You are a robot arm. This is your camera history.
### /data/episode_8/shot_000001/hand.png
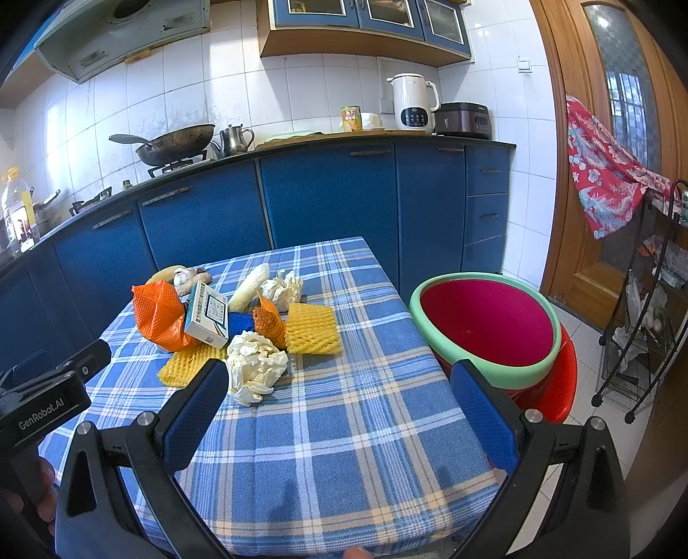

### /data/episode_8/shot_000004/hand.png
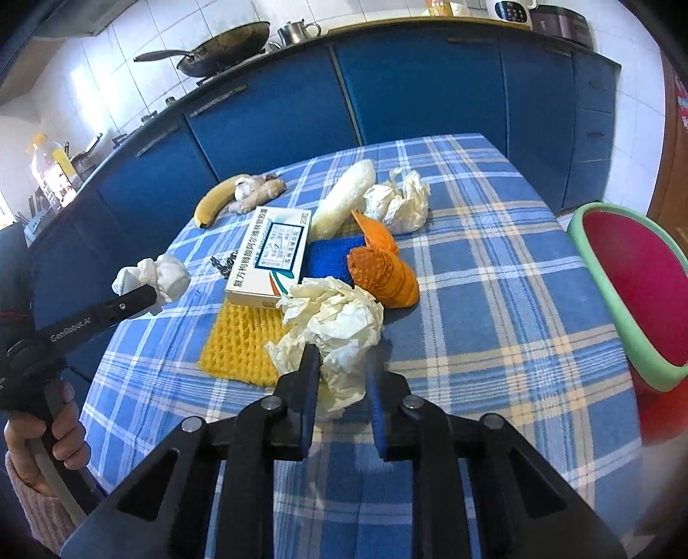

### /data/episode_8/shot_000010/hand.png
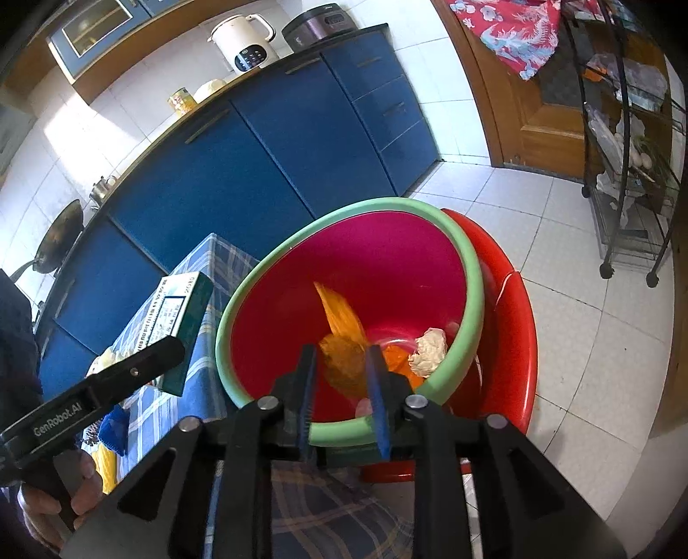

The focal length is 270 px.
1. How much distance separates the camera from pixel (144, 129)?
754 mm
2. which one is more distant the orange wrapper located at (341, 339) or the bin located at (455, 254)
The bin
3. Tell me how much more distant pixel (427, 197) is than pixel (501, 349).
910 mm
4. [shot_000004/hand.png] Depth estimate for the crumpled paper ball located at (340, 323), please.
116 mm
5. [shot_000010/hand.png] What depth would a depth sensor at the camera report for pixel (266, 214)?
775 mm
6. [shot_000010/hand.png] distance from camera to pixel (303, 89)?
680 mm
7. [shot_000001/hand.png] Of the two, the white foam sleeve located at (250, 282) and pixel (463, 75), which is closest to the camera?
The white foam sleeve located at (250, 282)
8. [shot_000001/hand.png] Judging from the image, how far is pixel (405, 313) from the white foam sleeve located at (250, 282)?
213 mm
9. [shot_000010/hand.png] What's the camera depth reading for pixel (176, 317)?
150 mm
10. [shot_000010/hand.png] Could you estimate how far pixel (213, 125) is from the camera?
572 mm
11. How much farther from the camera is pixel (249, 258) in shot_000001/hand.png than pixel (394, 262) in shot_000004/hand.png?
409 mm
